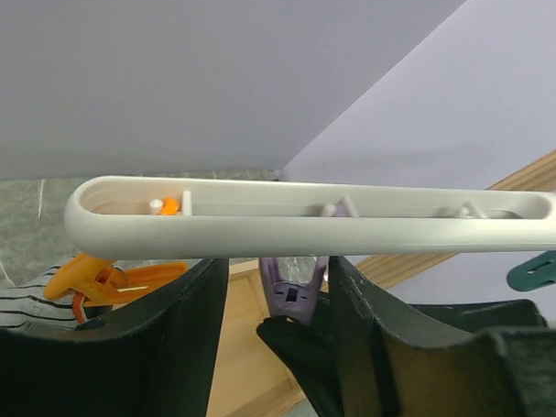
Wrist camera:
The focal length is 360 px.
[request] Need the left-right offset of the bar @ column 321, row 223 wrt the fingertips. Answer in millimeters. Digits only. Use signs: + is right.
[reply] 15
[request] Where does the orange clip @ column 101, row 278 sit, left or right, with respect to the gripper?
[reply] left
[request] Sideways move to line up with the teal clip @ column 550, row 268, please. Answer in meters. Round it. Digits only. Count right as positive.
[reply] 0.15
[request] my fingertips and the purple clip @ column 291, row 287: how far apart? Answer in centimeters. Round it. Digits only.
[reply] 2
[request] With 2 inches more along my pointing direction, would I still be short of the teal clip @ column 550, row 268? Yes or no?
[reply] no
